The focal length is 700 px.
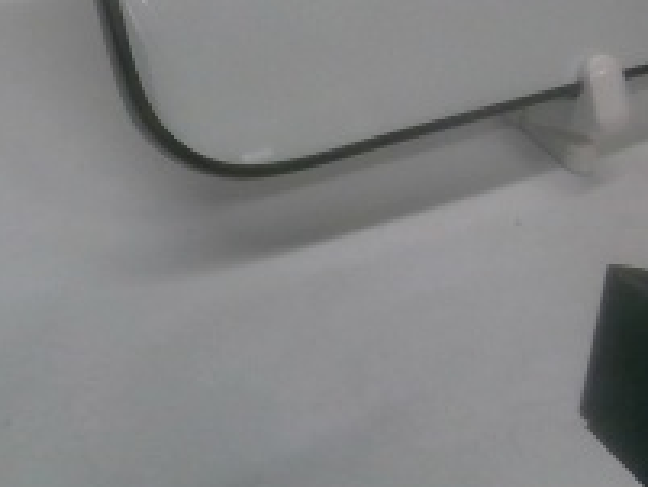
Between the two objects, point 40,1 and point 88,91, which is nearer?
point 88,91

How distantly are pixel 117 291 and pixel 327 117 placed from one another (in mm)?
69

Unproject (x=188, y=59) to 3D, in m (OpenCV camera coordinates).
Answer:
(-0.032, -0.043, 0.160)

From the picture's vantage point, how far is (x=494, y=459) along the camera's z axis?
0.158 meters

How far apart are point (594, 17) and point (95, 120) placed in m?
0.152

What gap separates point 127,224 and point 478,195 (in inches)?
4.06

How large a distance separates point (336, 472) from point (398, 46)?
10.8 centimetres

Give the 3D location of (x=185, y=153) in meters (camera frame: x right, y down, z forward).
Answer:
(-0.033, -0.021, 0.162)

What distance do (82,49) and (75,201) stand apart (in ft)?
0.252

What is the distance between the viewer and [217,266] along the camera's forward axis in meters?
0.182

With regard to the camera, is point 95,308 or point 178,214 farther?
point 178,214

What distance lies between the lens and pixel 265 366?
164mm

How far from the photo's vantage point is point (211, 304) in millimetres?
173

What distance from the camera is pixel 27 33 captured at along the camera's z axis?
9.40 inches

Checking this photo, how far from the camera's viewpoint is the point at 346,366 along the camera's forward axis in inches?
6.60

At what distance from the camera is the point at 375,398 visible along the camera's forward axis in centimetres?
16.3

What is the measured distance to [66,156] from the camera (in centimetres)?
20.0

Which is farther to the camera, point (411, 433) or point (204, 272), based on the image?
point (204, 272)

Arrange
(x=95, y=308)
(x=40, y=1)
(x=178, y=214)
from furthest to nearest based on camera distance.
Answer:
(x=40, y=1) > (x=178, y=214) > (x=95, y=308)

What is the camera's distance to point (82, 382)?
0.498 feet

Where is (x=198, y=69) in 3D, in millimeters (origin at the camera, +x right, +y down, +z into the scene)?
(-30, -41, 161)

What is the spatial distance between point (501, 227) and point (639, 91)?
9.6 cm

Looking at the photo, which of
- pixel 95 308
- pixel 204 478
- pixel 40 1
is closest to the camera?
pixel 204 478
